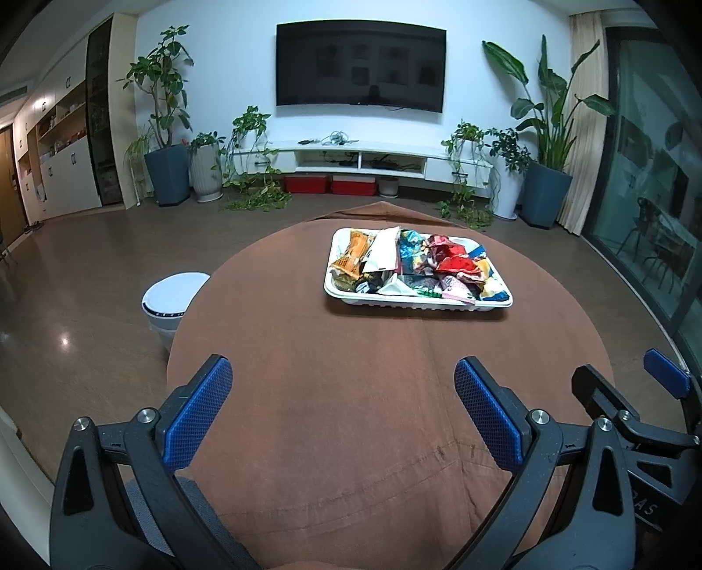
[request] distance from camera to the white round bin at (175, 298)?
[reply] 653 millimeters
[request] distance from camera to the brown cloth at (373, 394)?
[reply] 276 millimeters
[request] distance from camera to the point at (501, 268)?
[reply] 489 millimeters
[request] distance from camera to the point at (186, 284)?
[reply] 701 millimeters
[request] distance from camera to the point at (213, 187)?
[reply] 1998 millimeters
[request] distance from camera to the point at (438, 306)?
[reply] 377 millimeters
